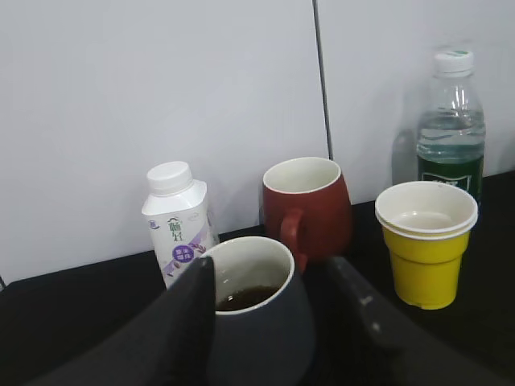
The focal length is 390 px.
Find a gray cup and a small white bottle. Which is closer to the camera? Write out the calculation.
Gray cup: at (261, 342), depth ~ 24.4 cm
Small white bottle: at (178, 221), depth ~ 35.1 cm
Depths: 24.4 < 35.1
Answer: gray cup
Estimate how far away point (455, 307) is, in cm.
30.7
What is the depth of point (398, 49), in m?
0.402
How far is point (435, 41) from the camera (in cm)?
40.4
